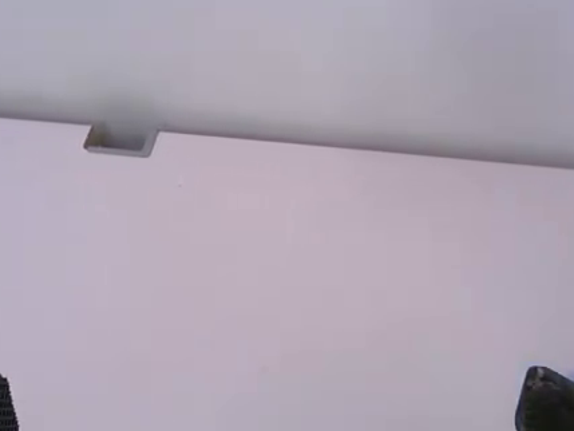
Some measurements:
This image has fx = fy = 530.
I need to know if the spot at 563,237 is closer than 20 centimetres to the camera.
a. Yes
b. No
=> b. No
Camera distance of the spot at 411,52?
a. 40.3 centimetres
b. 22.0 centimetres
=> a. 40.3 centimetres
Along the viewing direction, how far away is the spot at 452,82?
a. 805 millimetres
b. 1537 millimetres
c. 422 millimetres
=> c. 422 millimetres
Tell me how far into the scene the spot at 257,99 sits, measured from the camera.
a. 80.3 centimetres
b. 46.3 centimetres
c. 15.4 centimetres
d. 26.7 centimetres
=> b. 46.3 centimetres
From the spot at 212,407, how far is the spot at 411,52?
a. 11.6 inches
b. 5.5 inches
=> a. 11.6 inches
